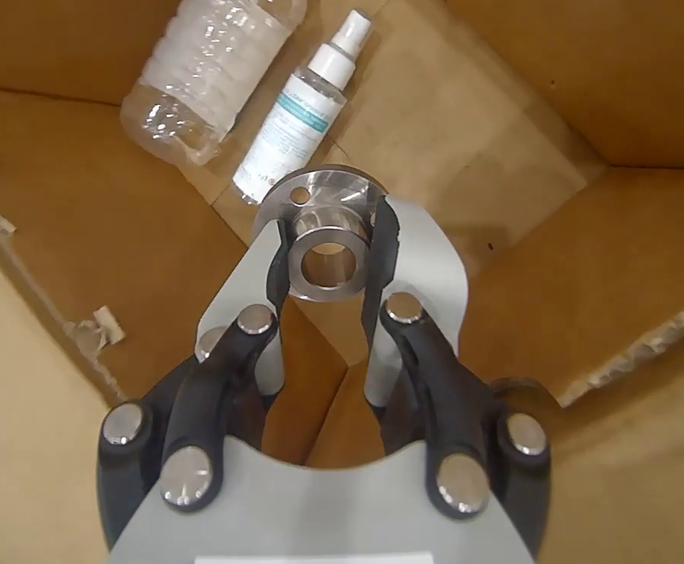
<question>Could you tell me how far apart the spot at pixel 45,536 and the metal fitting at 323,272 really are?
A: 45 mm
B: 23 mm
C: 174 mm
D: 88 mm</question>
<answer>C</answer>
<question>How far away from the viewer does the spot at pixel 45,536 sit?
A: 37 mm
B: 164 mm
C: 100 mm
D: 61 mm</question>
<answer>B</answer>
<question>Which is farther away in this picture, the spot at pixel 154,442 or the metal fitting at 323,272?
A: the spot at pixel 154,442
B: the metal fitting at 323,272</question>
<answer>B</answer>
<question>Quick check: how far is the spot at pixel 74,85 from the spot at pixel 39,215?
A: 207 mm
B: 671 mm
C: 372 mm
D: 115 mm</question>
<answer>D</answer>
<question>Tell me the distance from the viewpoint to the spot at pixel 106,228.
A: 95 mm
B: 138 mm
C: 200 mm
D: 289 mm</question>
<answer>C</answer>
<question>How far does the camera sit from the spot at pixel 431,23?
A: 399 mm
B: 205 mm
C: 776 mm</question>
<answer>B</answer>
